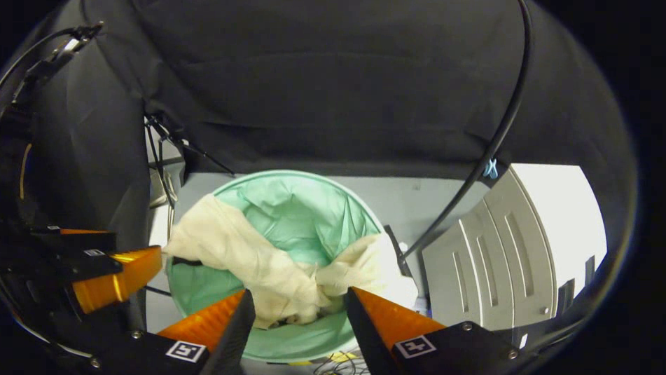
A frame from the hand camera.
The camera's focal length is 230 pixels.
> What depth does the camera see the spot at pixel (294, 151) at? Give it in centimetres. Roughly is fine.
Its depth is about 100 centimetres.
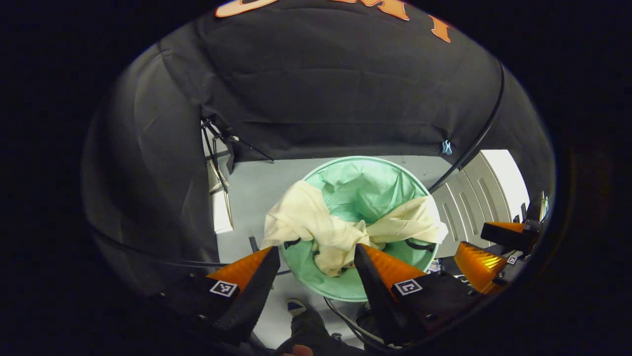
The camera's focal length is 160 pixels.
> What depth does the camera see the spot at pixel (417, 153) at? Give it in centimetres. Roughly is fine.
Its depth is about 97 centimetres.
